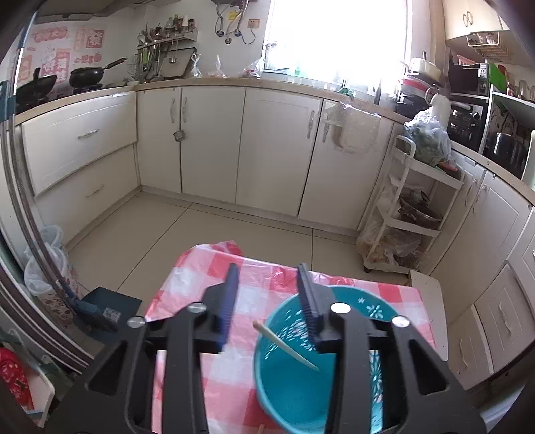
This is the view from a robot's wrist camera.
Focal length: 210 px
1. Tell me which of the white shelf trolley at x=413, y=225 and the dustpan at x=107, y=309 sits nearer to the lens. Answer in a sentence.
Of the white shelf trolley at x=413, y=225 and the dustpan at x=107, y=309, the camera is closer to the dustpan.
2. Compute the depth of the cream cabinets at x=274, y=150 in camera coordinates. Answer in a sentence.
Relative to the camera, the cream cabinets at x=274, y=150 sits at a depth of 0.997 m.
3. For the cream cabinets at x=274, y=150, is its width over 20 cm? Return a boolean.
True
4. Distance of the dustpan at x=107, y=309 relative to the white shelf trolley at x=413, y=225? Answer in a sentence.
A string stretched from the white shelf trolley at x=413, y=225 to the dustpan at x=107, y=309 would measure 1.350 m.
